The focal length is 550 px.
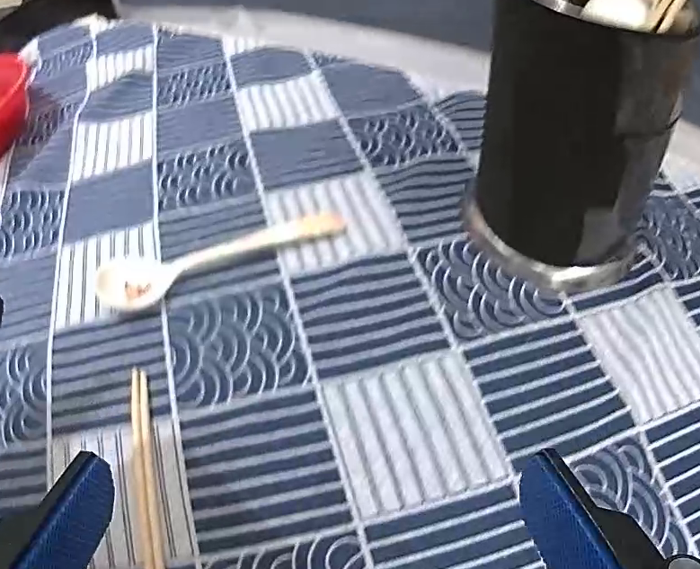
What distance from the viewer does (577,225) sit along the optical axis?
276 mm

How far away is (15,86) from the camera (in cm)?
40.5

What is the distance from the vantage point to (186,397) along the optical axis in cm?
27.3

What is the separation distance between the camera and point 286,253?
0.334m

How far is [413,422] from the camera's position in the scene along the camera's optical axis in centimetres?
26.0

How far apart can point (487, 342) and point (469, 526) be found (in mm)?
100

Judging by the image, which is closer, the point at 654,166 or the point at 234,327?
the point at 654,166

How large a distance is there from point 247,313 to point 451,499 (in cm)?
15.0

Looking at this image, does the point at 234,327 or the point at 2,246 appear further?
the point at 2,246

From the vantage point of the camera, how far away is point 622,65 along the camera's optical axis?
20.1 centimetres

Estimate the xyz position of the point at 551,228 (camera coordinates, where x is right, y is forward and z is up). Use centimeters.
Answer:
(10.9, 28.6, 3.1)

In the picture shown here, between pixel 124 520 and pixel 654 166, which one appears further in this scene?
pixel 654 166

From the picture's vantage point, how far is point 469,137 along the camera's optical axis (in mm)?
400

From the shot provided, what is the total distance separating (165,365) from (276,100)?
0.260 m

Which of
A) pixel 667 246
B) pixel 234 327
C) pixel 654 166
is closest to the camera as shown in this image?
pixel 654 166

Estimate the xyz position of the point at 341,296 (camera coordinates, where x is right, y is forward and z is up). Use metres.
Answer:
(-0.005, 0.310, -0.007)

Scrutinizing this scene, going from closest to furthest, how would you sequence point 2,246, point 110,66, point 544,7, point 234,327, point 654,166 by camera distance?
point 544,7
point 654,166
point 234,327
point 2,246
point 110,66

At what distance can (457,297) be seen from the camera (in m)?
0.307

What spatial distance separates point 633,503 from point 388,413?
0.427 ft

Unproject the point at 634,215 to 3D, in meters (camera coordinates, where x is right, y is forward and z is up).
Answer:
(0.159, 0.278, 0.039)

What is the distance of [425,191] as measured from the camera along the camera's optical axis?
36.3cm

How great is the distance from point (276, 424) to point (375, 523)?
69 mm

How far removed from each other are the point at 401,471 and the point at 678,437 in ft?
0.486
